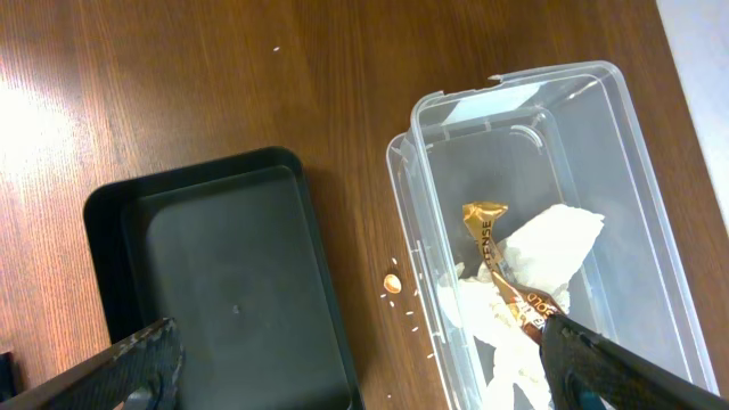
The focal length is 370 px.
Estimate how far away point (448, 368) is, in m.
0.369
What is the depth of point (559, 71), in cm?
30.8
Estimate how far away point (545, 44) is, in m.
0.422
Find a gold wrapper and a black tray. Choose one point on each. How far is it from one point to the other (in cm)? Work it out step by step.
Gold wrapper: pixel (532, 305), depth ≈ 33.5 cm
Black tray: pixel (203, 232), depth ≈ 35.2 cm
Difference across the image ≈ 31.4 cm
Depth difference = 35.2 − 33.5 = 1.7 cm
Straight-line distance = √(difference across the image² + depth difference²) = √(31.4² + 1.7²) = 31.4 cm
